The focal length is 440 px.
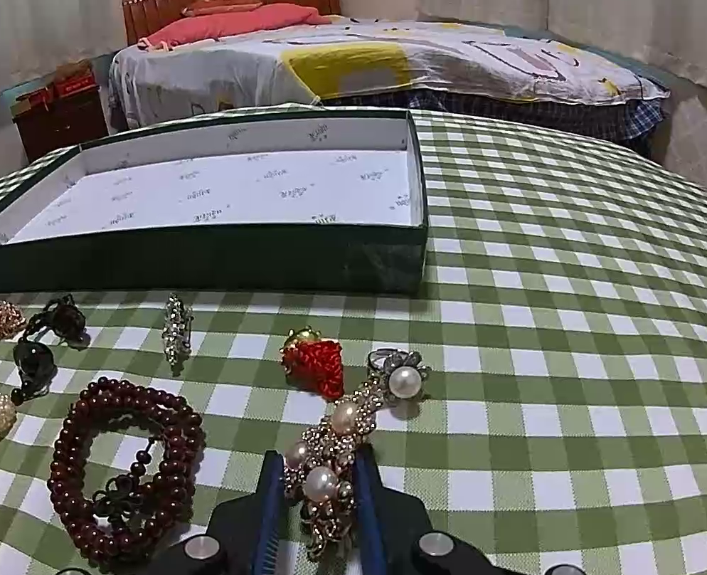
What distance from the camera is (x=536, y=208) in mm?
281

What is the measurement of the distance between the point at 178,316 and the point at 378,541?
0.143m

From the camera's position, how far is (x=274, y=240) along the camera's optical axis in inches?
7.29

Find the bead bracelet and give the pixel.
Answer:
(127, 467)

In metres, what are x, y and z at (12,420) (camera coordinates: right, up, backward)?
(-0.145, -0.051, -0.137)

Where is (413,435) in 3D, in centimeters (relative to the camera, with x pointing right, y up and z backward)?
(2.1, -4.9, -13.8)

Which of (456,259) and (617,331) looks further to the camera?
(456,259)

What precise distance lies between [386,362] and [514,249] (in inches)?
5.06

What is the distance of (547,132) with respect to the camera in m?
0.531

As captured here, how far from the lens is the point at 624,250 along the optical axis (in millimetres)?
242

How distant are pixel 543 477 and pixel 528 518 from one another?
0.016m

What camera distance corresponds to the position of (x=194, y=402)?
0.150 meters

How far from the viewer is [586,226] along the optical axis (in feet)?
0.865

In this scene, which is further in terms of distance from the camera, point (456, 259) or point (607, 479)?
point (456, 259)

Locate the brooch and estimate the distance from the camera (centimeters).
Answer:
[330,474], 11.0 centimeters

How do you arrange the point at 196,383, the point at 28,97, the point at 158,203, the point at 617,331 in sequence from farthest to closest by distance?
1. the point at 28,97
2. the point at 158,203
3. the point at 617,331
4. the point at 196,383

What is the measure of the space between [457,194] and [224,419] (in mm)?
220

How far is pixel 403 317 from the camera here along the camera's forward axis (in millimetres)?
188

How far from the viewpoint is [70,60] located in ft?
5.803
